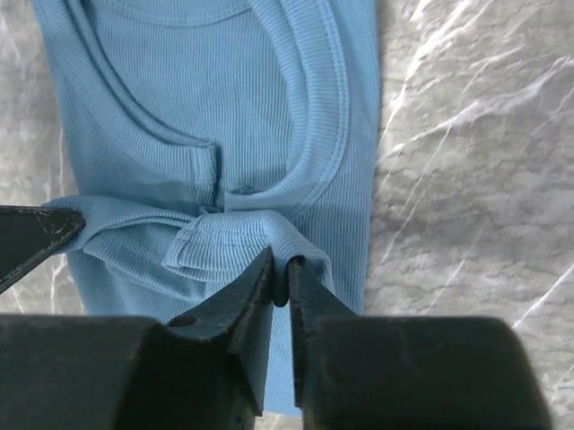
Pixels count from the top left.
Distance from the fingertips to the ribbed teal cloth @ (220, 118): 9 cm.
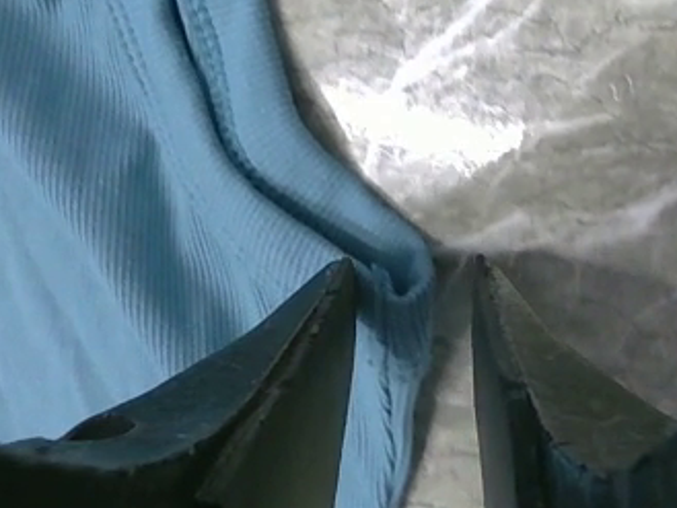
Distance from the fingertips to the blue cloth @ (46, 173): 9 cm.
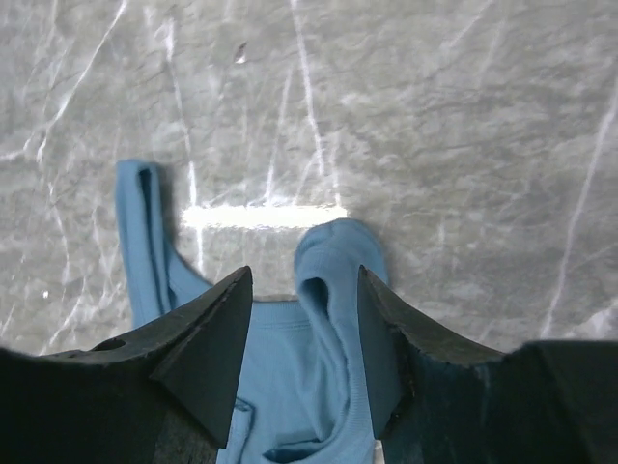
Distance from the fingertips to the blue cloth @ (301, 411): 16 cm.
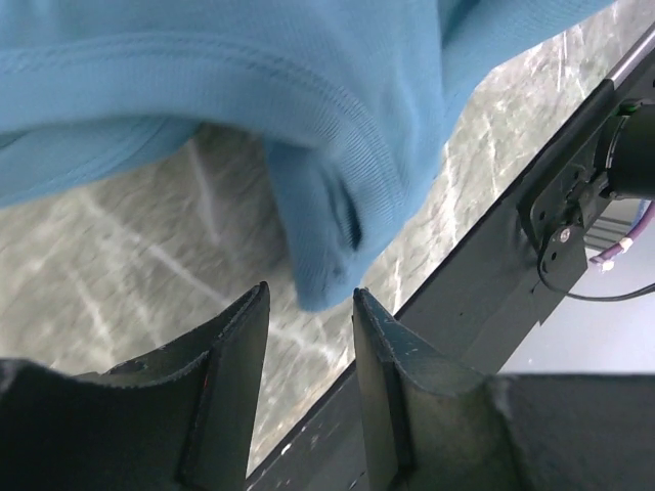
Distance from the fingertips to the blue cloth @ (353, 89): 7 cm.
